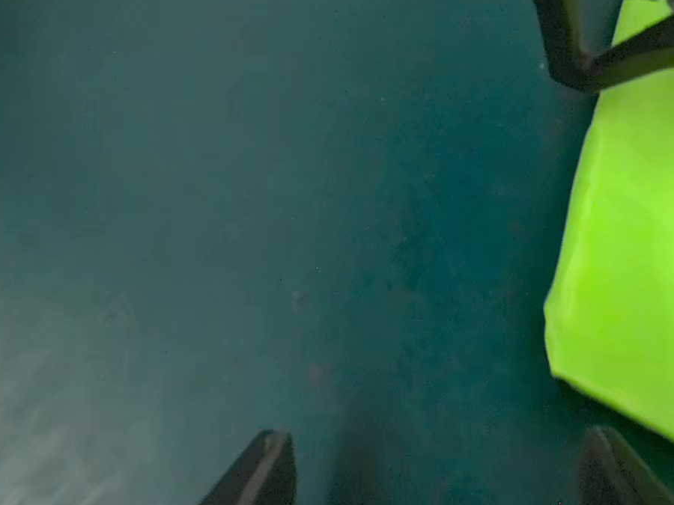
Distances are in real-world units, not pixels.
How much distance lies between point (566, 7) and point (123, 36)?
0.153m

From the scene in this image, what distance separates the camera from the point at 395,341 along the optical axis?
6.09 inches

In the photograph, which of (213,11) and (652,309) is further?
(213,11)

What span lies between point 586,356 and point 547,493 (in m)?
0.037

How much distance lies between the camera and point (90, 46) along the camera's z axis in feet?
0.606

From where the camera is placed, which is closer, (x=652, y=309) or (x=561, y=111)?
(x=652, y=309)

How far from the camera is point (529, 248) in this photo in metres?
0.170

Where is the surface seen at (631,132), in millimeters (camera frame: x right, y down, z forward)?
(113, -42, 173)

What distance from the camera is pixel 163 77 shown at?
18.3 centimetres

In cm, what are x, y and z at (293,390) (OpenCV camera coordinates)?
(-1.0, 3.4, 14.7)

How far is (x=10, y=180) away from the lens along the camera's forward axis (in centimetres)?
16.2

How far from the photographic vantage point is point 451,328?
0.516ft

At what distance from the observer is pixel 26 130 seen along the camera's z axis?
0.169 meters

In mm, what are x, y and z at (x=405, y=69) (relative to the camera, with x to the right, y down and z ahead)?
(29, -71, 198)

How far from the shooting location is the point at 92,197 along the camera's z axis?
0.162 metres

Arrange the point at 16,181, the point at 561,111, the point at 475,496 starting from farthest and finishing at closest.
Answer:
the point at 561,111 → the point at 16,181 → the point at 475,496

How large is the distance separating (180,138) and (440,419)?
11.7cm

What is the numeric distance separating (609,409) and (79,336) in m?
0.151

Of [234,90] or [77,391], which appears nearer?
[77,391]

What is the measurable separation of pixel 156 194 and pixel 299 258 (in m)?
0.047

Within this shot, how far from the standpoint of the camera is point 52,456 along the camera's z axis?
137mm

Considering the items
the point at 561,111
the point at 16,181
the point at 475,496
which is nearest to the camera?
the point at 475,496
